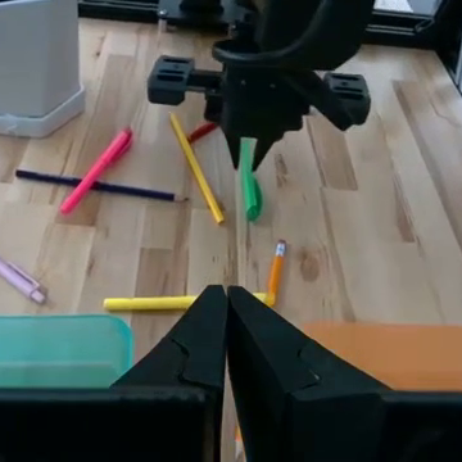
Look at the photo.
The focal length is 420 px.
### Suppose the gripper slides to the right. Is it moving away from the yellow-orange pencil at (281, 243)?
nope

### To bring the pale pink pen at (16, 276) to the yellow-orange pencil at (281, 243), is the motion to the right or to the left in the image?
right

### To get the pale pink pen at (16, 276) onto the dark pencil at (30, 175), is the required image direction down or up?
up

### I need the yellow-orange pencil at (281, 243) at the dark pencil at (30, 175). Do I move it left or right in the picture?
left

